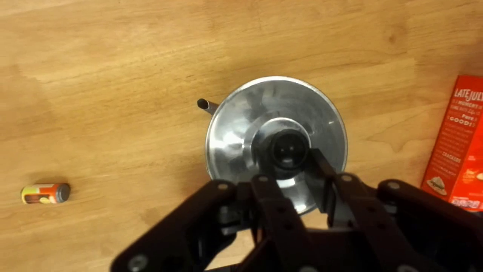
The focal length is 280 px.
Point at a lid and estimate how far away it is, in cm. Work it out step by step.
Location: (277, 104)
Opposite edges: (207, 134), (341, 119)
Size in the image = sqrt((341 - 207)^2 + (134 - 119)^2) = 135 px
Actual size ≈ 9.3 cm
Distance from the camera = focal length * actual size / size in the image = 280 * 9.3 / 135 = 19.3 cm
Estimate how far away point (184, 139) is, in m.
0.42
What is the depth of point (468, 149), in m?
0.40
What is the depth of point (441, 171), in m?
0.44
